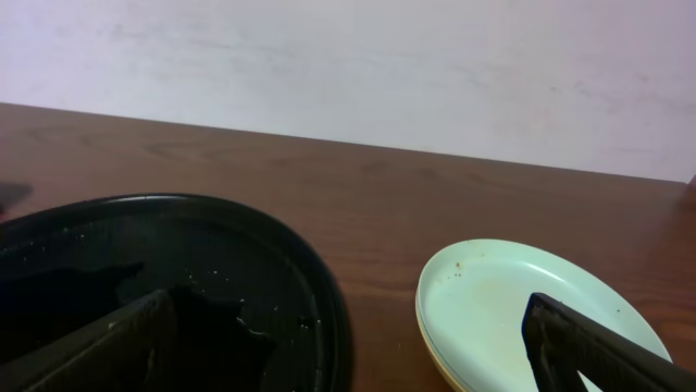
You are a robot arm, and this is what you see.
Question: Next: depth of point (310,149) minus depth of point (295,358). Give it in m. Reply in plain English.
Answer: Something like 0.317m.

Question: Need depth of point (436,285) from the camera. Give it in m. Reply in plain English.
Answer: Its depth is about 0.317m.

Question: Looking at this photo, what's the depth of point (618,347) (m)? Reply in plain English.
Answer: Its depth is about 0.068m.

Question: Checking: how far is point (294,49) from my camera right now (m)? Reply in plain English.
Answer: About 0.530m from the camera.

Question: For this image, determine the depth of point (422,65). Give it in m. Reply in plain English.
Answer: That's 0.535m.

